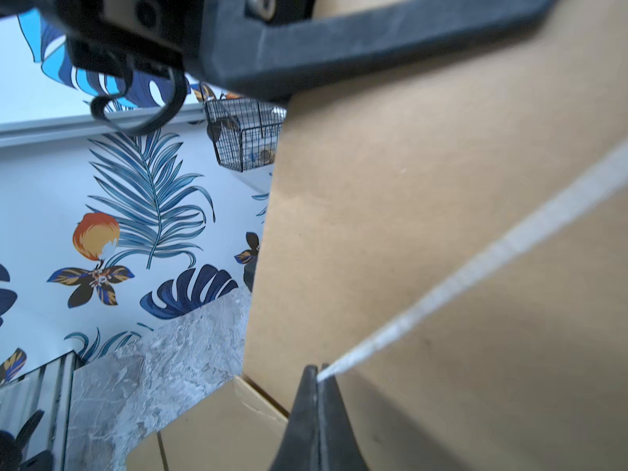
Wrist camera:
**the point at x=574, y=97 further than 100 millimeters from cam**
Nope

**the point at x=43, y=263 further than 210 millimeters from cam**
Yep

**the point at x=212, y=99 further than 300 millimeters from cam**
Yep

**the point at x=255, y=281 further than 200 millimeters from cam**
Nope

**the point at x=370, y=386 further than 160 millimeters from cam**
Nope

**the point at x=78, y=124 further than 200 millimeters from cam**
Yep

